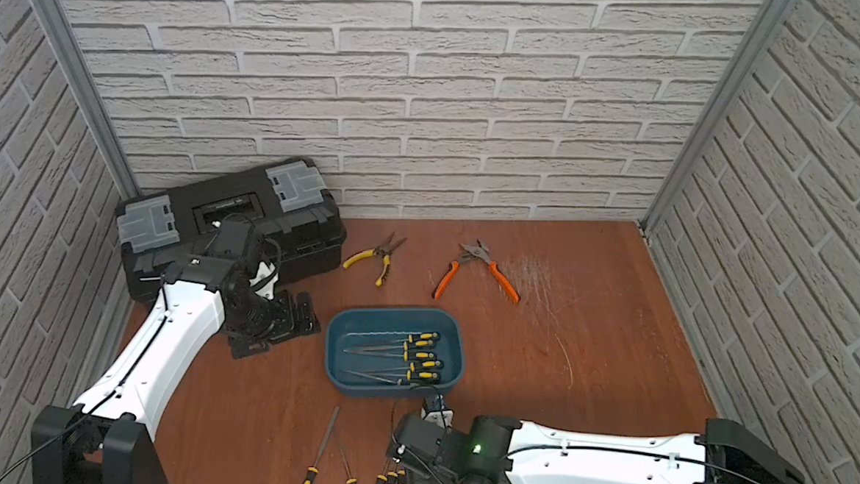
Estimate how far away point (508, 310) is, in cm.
108.0
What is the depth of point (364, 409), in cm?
94.1
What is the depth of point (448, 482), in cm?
64.4
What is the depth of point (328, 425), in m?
0.917
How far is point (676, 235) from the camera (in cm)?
119.0
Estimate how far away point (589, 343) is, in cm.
103.4
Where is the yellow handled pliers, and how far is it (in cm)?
(386, 248), 117.3 cm
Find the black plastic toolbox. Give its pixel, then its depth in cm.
(160, 232), 96.1 cm
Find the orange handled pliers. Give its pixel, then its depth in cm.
(469, 254), 116.3 cm
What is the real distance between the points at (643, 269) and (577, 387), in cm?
35.2
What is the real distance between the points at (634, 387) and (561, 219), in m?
0.439
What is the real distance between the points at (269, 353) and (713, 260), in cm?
87.1
